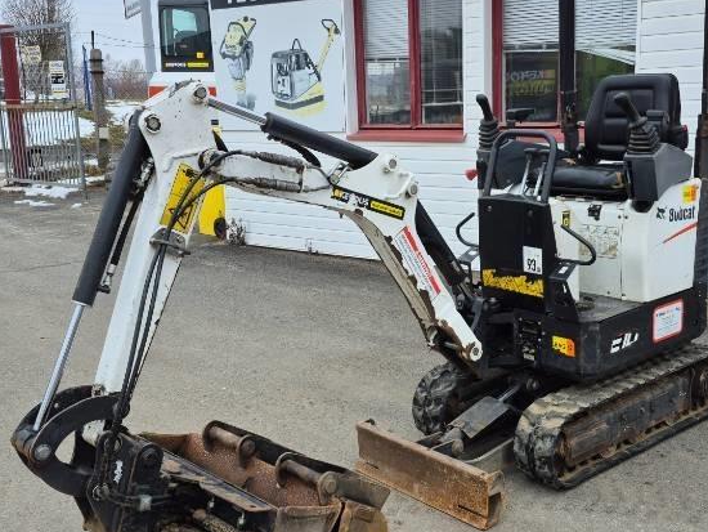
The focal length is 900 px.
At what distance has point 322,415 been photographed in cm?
541

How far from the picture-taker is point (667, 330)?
4826 millimetres

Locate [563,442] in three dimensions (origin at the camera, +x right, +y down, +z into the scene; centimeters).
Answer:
(100, 84, 422)

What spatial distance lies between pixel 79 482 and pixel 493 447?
2070 mm

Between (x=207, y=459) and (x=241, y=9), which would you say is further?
(x=241, y=9)

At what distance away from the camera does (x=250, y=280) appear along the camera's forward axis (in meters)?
9.23

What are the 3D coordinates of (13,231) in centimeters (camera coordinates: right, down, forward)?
(-455, -46, 1234)

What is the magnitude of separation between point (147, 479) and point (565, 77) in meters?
3.60

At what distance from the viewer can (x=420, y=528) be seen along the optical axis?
13.0ft

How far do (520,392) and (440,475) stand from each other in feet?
2.60

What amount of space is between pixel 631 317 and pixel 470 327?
834mm

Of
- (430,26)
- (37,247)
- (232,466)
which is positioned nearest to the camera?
(232,466)

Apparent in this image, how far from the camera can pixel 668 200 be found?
4.61m

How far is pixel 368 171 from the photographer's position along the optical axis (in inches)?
161

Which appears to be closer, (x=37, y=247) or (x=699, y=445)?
(x=699, y=445)

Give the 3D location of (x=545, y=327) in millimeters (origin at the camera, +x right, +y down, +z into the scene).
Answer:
(968, 313, 4479)

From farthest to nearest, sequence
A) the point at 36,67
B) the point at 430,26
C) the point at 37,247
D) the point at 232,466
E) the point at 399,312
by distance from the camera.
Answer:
the point at 36,67, the point at 37,247, the point at 430,26, the point at 399,312, the point at 232,466

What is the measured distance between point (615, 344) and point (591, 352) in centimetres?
20

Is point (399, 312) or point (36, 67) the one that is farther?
point (36, 67)

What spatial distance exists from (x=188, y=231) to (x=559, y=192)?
233 centimetres

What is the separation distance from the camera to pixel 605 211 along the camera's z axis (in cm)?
471

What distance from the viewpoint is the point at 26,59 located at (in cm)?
1686

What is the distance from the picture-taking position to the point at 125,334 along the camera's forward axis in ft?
11.3
